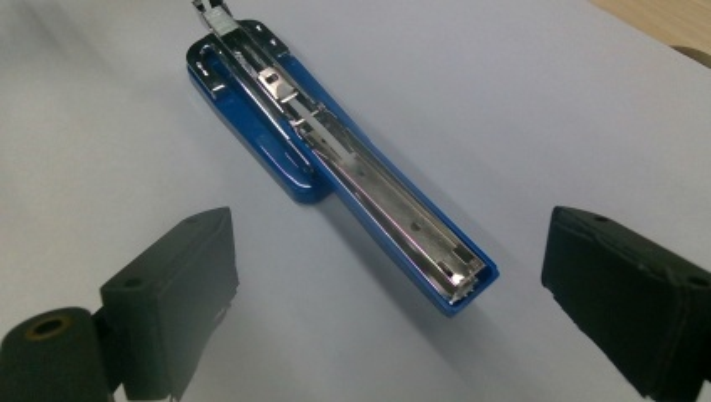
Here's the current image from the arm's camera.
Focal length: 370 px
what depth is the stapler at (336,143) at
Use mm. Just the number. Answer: 160
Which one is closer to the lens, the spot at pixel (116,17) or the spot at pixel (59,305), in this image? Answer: spot at pixel (59,305)
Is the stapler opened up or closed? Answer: The stapler is opened up.
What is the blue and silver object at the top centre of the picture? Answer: It is a stapler.
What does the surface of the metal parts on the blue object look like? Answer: Shiny and reflective
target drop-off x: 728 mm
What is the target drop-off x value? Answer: The target drop-off x value is 728 mm.
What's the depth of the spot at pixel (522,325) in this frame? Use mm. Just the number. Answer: 152
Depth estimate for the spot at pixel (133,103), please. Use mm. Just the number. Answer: 224
